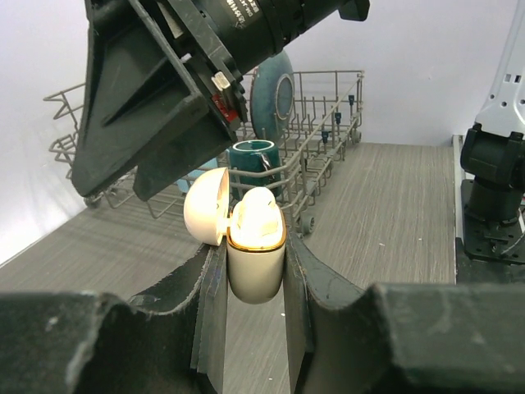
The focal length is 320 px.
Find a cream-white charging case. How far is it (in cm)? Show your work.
Location: (254, 230)
Edge pixels: (202, 174), (281, 282)
Size in pixels = sqrt((281 - 202)**2 + (282 - 174)**2) = 134 px
Real size ~ 5.2 cm
Depth = focal length * real size / size in pixels = 320 * 5.2 / 134 = 12.4 cm
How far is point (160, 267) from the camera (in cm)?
50.4
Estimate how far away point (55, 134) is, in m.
0.655
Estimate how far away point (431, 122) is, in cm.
73.5
